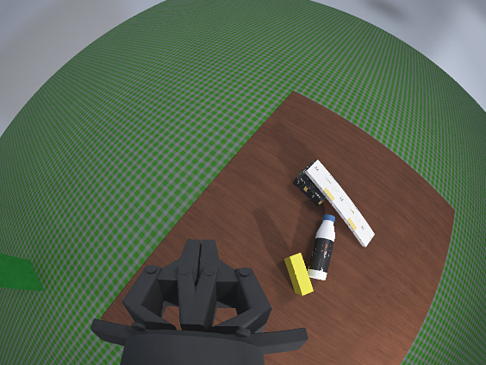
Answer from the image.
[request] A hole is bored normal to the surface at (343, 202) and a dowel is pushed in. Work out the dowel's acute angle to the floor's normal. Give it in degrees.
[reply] 13°.
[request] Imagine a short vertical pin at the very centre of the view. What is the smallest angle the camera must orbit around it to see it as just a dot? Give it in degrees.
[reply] 25°.
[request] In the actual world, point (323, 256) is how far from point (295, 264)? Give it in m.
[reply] 0.071 m.
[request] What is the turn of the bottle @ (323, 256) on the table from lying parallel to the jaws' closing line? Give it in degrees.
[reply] 71°.
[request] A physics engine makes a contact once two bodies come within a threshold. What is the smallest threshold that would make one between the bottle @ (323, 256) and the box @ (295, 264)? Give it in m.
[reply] 0.007 m.
